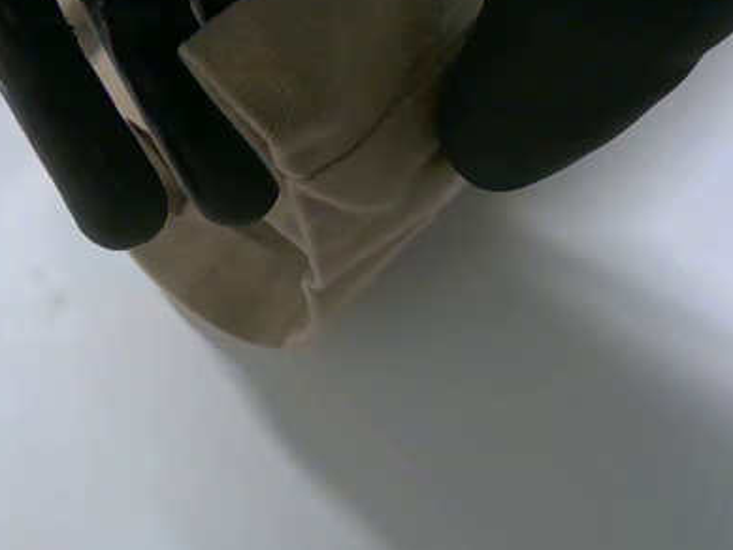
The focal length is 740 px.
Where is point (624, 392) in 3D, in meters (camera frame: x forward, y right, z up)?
(0.177, 0.059, -0.027)

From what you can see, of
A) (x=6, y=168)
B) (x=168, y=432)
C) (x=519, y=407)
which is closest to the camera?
(x=519, y=407)

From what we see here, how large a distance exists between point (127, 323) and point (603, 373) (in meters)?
0.15

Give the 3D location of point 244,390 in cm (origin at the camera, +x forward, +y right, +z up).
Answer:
(21.1, -3.5, -3.3)

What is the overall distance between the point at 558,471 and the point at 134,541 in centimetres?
11.5

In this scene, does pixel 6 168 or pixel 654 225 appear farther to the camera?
pixel 6 168

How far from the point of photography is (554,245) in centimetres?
19.7

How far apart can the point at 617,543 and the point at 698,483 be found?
0.02 m

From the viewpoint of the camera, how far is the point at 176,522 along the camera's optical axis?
0.20 meters

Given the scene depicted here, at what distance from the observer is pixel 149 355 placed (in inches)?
9.04

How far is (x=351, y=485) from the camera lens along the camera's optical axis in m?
0.19

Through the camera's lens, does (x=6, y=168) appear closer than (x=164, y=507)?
No

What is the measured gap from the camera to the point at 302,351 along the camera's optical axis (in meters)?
0.21

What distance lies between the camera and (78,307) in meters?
0.25

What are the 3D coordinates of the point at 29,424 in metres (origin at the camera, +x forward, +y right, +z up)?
(0.237, -0.110, -0.049)

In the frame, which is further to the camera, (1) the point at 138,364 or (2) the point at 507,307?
(1) the point at 138,364

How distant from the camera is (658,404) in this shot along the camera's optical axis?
17.4cm

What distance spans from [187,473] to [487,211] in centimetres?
11.1

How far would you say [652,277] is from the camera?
7.31 inches

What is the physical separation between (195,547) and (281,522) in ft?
0.09

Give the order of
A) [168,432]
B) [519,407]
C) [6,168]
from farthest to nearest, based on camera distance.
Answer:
[6,168]
[168,432]
[519,407]

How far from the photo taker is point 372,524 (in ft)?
0.60

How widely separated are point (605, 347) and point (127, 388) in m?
0.14
